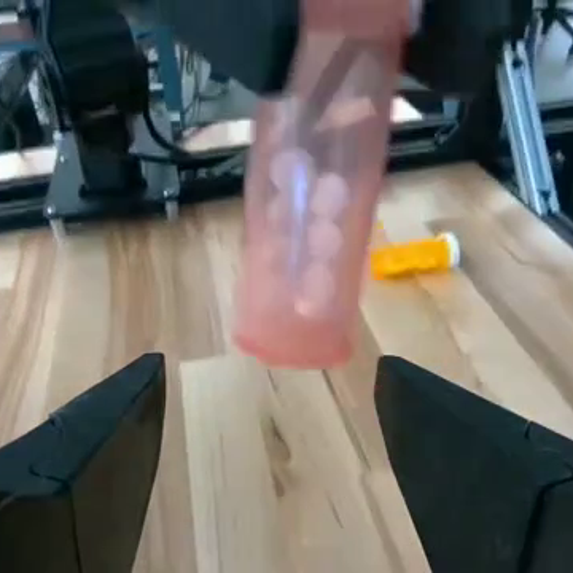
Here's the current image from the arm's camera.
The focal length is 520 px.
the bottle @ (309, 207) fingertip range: 41 mm
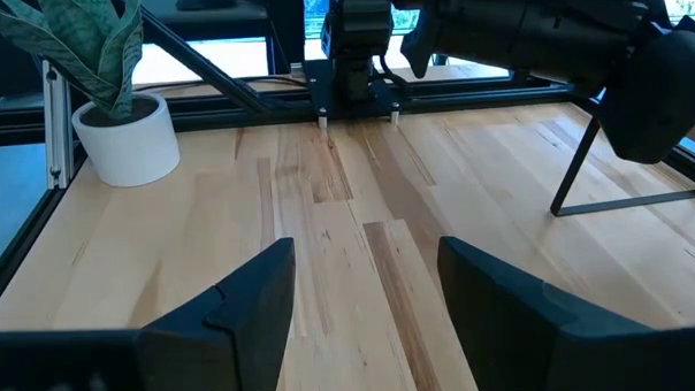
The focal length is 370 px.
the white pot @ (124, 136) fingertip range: 377 mm
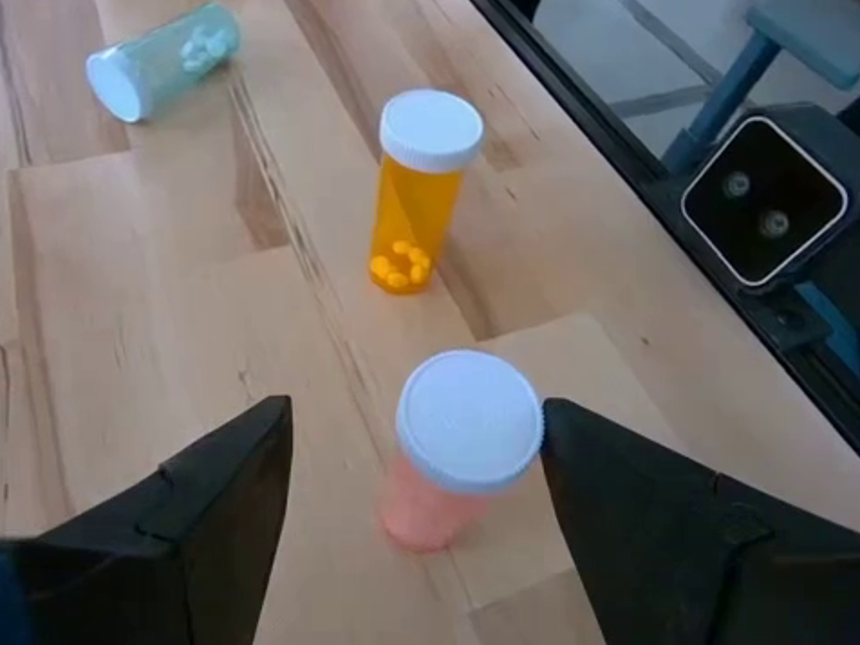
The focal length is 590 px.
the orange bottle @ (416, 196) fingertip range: 75 mm
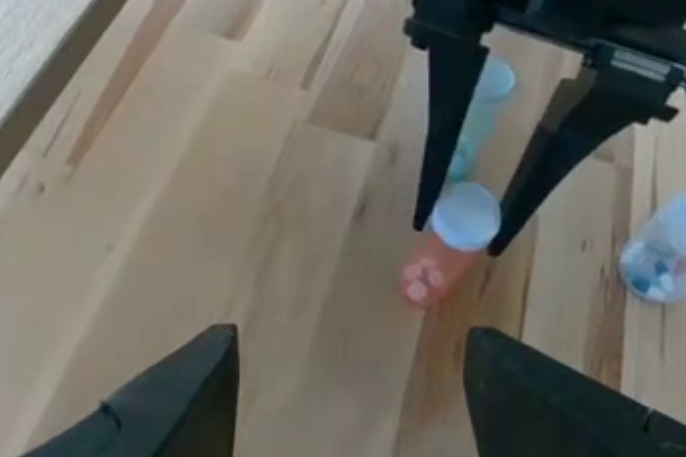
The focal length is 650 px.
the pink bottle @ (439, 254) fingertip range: 162 mm
